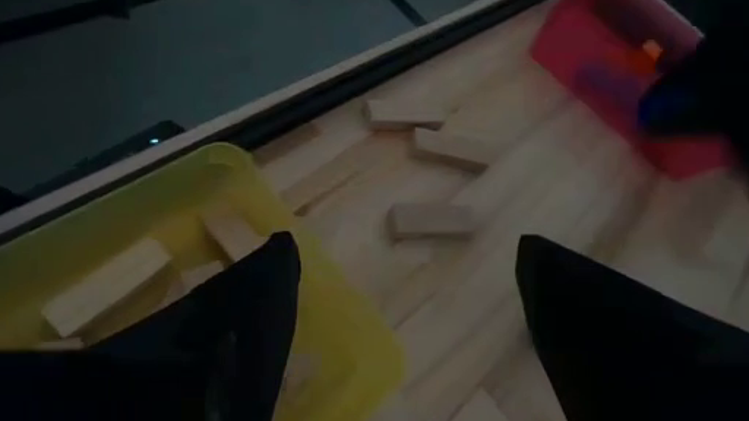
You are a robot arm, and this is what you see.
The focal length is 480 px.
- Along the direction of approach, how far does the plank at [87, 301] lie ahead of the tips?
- Roughly 13.9 cm
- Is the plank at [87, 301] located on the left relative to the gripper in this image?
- Yes
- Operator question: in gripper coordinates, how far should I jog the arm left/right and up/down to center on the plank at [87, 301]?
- Left by 17.9 cm, then down by 10.9 cm
